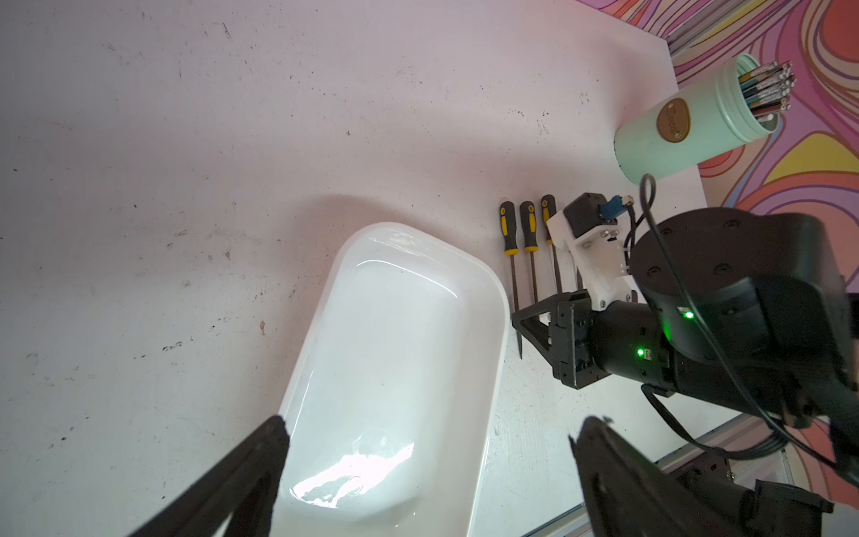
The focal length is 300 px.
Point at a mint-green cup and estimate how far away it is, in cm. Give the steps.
Pixel: (660, 144)
Edges: (679, 90), (707, 159)
Apparent span = √((707 − 679)² + (159 − 90)²) = 74 px
True span ≈ 9.8 cm
Depth = focal length × true span ÷ apparent span = 300 × 9.8 ÷ 74 = 39.7 cm
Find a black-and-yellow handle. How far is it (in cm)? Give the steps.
Pixel: (508, 209)
Edges: (506, 201), (511, 255)
Apparent span = √((511 − 506)² + (255 − 201)²) = 54 px
True span ≈ 6.3 cm
Depth = focal length × true span ÷ apparent span = 300 × 6.3 ÷ 54 = 35.0 cm
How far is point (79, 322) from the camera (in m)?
0.208
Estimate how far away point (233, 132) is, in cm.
26.9
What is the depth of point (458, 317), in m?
0.324
